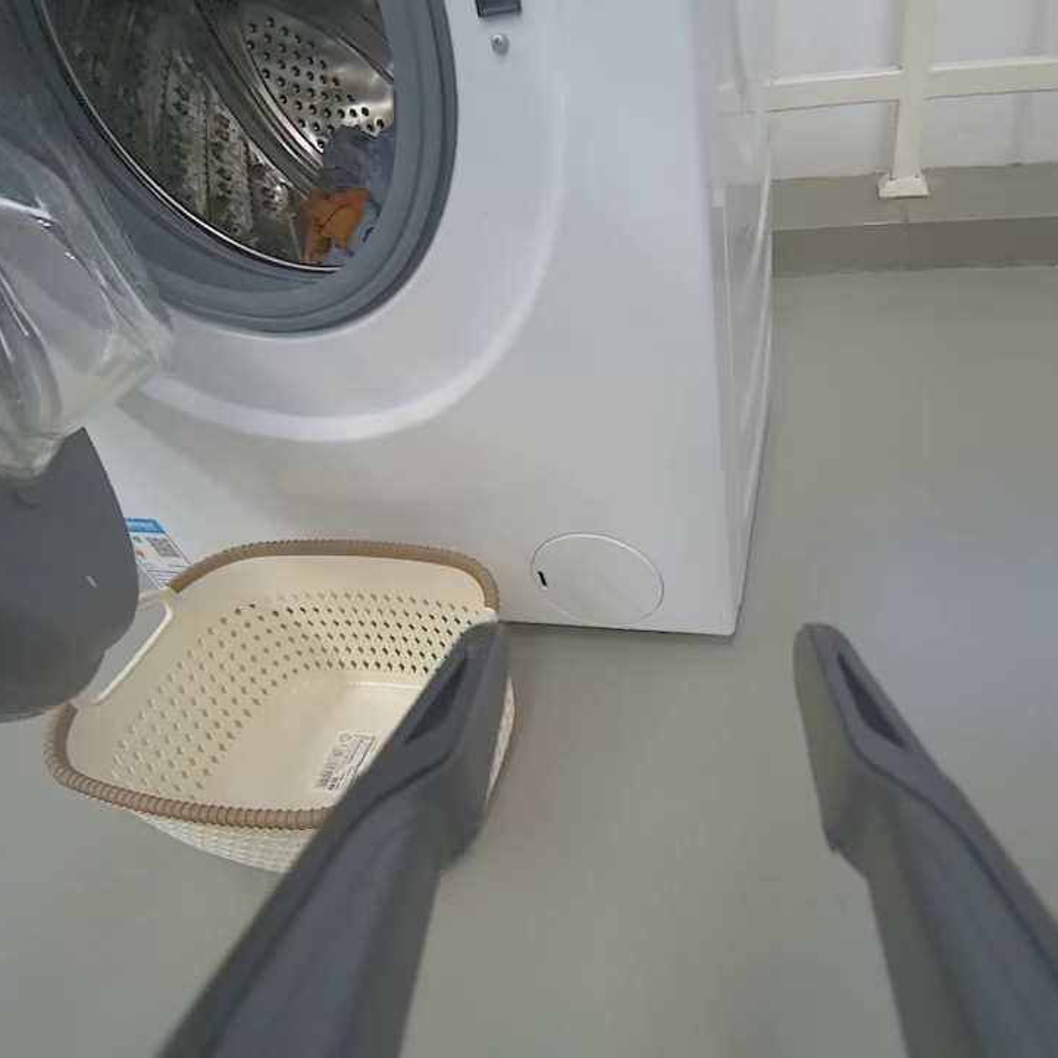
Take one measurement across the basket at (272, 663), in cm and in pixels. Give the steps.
True size ~ 23.3 cm
Edge pixels: (143, 818), (372, 543)
Apparent size = sqrt((372 - 143)**2 + (818 - 543)**2) = 358 px
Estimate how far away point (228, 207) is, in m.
0.64
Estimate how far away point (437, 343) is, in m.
0.46
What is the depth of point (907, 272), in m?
1.05
